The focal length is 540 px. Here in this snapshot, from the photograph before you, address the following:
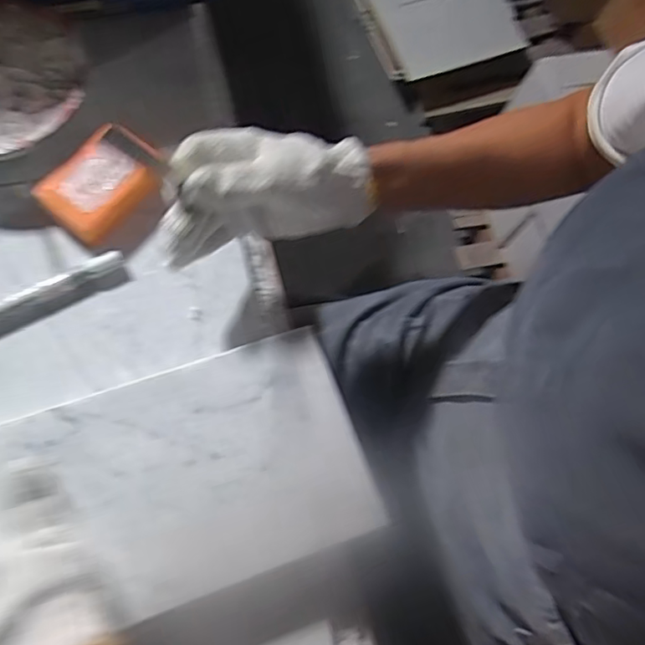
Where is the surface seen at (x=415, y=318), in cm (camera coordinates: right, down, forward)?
(8.9, -0.3, 52.9)

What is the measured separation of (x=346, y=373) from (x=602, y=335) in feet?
1.008

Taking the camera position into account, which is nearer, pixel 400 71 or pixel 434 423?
pixel 434 423

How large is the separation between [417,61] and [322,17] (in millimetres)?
287

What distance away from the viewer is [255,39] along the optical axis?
1.324 metres

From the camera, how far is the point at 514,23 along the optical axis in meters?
1.569

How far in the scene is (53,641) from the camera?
0.905ft

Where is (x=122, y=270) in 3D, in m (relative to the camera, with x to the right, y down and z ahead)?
(-0.166, -0.043, 0.436)

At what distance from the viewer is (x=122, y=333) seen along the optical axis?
42.1 cm

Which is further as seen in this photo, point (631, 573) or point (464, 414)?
point (464, 414)

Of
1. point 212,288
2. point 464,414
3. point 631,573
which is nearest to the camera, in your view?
point 631,573

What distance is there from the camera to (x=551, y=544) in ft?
0.896

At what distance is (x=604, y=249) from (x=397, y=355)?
0.282 metres

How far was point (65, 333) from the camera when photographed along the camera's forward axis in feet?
1.365

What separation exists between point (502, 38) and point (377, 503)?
160.3 cm

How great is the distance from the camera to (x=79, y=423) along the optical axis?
352mm

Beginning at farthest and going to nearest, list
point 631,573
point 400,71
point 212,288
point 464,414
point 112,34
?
point 400,71 > point 112,34 > point 212,288 > point 464,414 > point 631,573

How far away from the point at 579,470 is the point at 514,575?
0.168 m

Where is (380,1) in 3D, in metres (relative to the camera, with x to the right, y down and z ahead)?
(0.147, -0.842, 1.458)

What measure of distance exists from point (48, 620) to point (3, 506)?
79 mm

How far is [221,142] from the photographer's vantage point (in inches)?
14.30

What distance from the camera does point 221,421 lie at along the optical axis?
1.220 ft
